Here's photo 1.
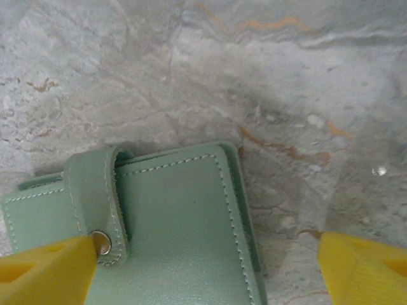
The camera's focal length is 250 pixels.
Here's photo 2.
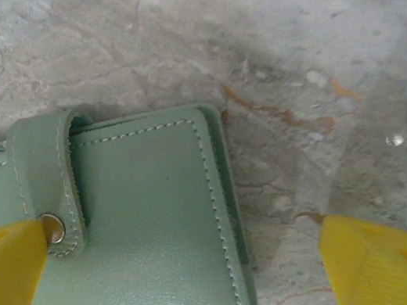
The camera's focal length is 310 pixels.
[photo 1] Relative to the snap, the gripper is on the right.
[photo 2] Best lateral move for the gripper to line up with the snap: left.
